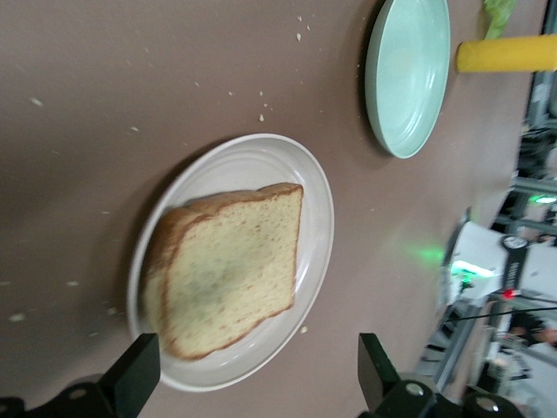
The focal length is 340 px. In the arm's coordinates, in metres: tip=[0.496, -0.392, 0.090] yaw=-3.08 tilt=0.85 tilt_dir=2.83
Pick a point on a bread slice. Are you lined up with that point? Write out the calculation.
Bread slice: at (221, 261)
Where the gripper would land if lowered straight down: (174, 282)
Gap right in the picture ≈ 0.040 m
Gap up in the picture ≈ -0.003 m
Picture right, in the arm's axes = (cos(yaw), sin(yaw)) = (cos(-3.08), sin(-3.08)) = (-0.998, -0.062)
Picture up, in the arm's axes = (-sin(yaw), cos(yaw)) = (0.062, -0.998)
Move = gap right × picture right + gap up × picture up = 0.040 × (-0.998, -0.062) + (-0.003) × (0.062, -0.998) = (-0.040, 0.001) m
Target = tip + move = (0.496, -0.392) + (-0.040, 0.001) = (0.456, -0.391) m
Length of the move = √((-0.040)² + 0.001²) = 0.040 m
Lined up (within 0.02 m)? 0.040 ≥ 0.02, so no
